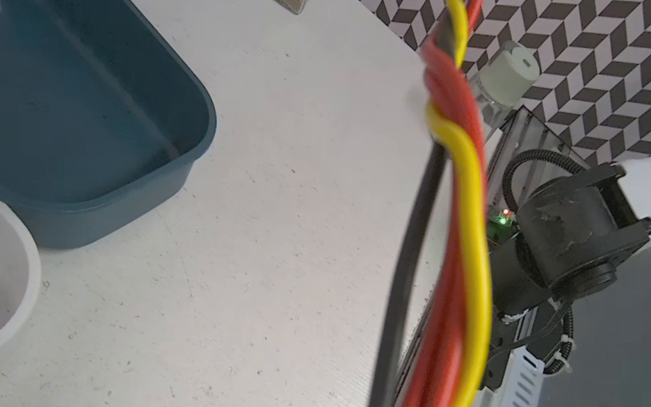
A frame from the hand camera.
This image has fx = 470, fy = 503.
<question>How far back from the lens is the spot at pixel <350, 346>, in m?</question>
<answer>0.40 meters</answer>
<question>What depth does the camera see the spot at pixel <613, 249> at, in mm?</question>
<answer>339 millimeters</answer>
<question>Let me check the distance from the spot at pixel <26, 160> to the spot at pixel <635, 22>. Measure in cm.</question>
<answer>65 centimeters</answer>
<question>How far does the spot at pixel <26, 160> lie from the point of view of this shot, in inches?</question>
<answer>14 inches</answer>
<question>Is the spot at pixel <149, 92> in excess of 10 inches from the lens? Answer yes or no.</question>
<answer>yes</answer>
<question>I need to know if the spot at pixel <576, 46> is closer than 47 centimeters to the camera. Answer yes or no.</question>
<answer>no</answer>
